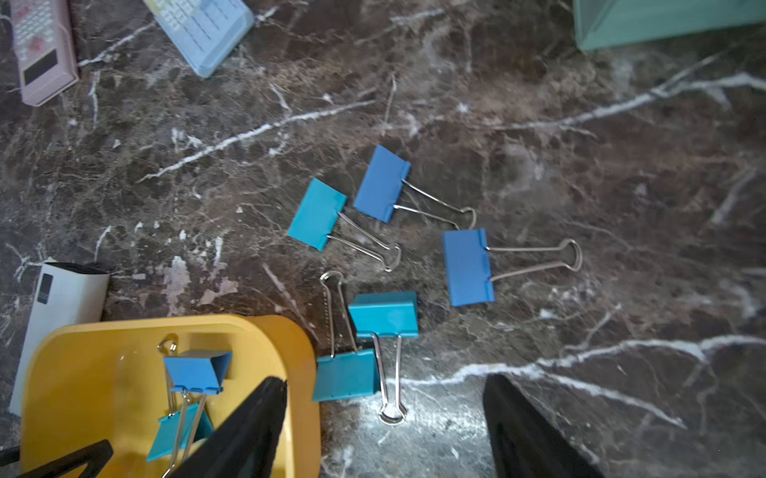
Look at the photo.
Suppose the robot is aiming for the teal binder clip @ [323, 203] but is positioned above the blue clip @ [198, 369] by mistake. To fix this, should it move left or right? right
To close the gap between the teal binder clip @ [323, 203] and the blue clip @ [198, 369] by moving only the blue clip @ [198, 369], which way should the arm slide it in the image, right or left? right
